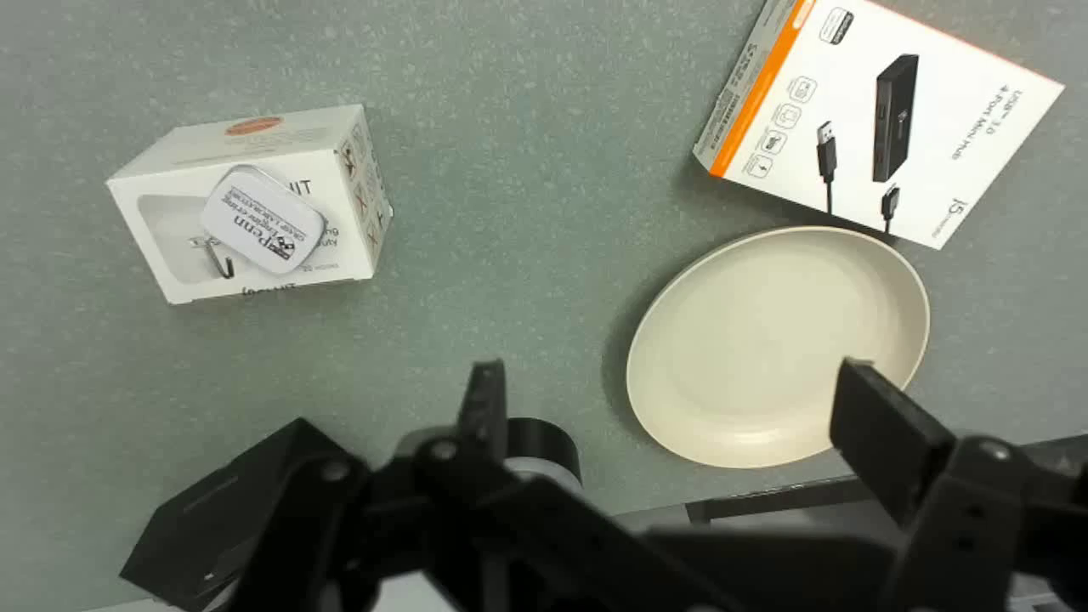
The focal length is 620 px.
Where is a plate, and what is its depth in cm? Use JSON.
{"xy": [802, 296], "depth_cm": 52.7}
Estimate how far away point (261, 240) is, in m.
0.361
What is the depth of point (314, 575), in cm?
8.5
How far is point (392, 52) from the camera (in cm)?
40.8
